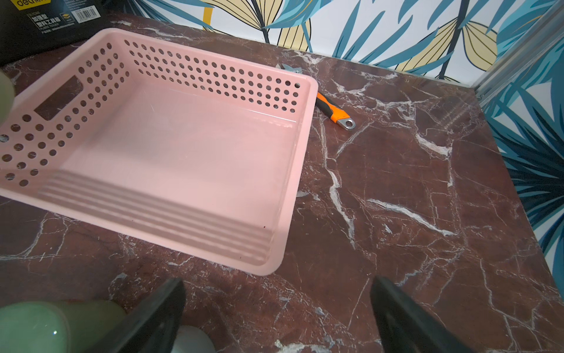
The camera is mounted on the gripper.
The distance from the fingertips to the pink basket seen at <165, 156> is 280 millimeters.
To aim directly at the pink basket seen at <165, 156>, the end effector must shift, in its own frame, down.
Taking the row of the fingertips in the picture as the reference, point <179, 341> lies below it.
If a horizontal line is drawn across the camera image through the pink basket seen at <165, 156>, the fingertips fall below it.
